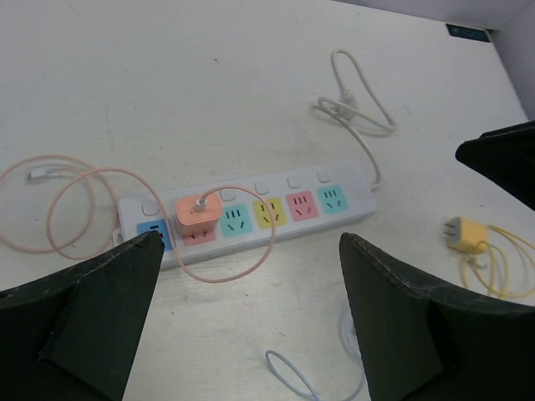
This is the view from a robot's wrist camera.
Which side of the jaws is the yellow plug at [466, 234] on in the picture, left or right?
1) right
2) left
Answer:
1
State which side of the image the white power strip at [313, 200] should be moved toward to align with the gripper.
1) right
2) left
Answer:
2
